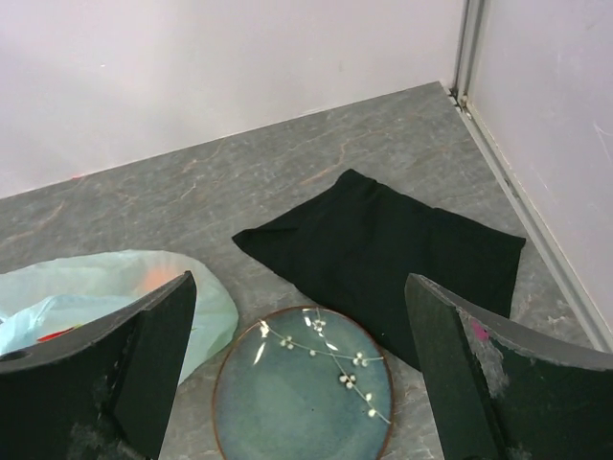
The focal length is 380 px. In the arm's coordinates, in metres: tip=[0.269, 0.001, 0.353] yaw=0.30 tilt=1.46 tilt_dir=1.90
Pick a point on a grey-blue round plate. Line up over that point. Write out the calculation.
Grey-blue round plate: pixel (303, 393)
Spot straight below the gripper: (366, 408)
Gap right in the image ≈ -0.073 m
Gap up in the image ≈ 0.021 m
Image right, in the arm's axes = (cos(yaw), sin(yaw)) = (cos(0.30), sin(0.30)) = (0.955, 0.296)
Image up, in the arm's axes = (-sin(yaw), cos(yaw)) = (-0.296, 0.955)
Move = gap right · image right + gap up · image up = -0.073 · (0.955, 0.296) + 0.021 · (-0.296, 0.955) = (-0.076, -0.002) m
Goal = tip + move = (0.269, 0.001) + (-0.076, -0.002) = (0.193, -0.001) m
Distance to move = √((-0.076)² + (-0.002)²) = 0.076 m
Lined up before the move (within 0.02 m)? 0.076 ≥ 0.02, so no
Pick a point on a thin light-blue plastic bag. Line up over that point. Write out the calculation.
Thin light-blue plastic bag: pixel (54, 296)
Spot straight below the gripper: (366, 408)
Gap right in the image ≈ -0.341 m
Gap up in the image ≈ 0.112 m
Image right, in the arm's axes = (cos(yaw), sin(yaw)) = (cos(0.30), sin(0.30)) = (0.955, 0.296)
Image up, in the arm's axes = (-sin(yaw), cos(yaw)) = (-0.296, 0.955)
Move = gap right · image right + gap up · image up = -0.341 · (0.955, 0.296) + 0.112 · (-0.296, 0.955) = (-0.359, 0.006) m
Goal = tip + move = (0.269, 0.001) + (-0.359, 0.006) = (-0.090, 0.007) m
Distance to move = √((-0.359)² + 0.006²) = 0.359 m
Lined up before the move (within 0.02 m)? 0.359 ≥ 0.02, so no
